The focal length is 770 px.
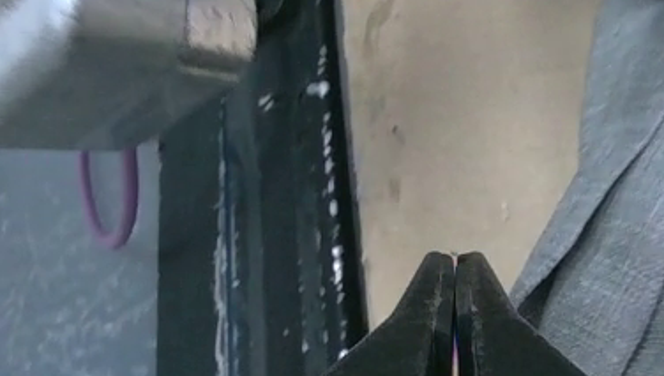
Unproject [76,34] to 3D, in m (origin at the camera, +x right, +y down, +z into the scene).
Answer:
(-0.025, -0.016, 0.083)

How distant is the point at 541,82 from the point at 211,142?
6.64 inches

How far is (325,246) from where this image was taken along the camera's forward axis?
29.3 centimetres

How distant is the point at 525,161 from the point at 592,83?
0.04 meters

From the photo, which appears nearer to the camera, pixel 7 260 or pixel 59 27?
pixel 59 27

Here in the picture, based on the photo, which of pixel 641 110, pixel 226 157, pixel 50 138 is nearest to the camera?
pixel 50 138

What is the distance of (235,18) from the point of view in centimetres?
9.2

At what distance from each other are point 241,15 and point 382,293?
18.9 cm

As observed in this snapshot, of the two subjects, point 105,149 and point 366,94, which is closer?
point 105,149

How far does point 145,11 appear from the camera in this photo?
85 millimetres

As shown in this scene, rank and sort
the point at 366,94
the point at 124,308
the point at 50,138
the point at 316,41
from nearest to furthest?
the point at 50,138
the point at 366,94
the point at 316,41
the point at 124,308

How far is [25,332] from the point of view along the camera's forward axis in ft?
1.47

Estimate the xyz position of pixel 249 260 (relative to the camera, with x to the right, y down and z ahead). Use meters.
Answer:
(-0.032, 0.029, 0.322)

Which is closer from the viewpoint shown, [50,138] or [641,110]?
[50,138]

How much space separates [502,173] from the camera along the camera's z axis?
0.797ft

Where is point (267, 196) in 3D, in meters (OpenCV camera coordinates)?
(-0.025, 0.004, 0.323)

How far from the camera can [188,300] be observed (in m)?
0.34

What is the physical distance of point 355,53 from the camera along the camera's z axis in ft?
1.01

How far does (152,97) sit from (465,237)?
16.5cm

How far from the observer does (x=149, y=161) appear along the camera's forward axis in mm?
394

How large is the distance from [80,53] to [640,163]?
12.0 cm

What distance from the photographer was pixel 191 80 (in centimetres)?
9.6
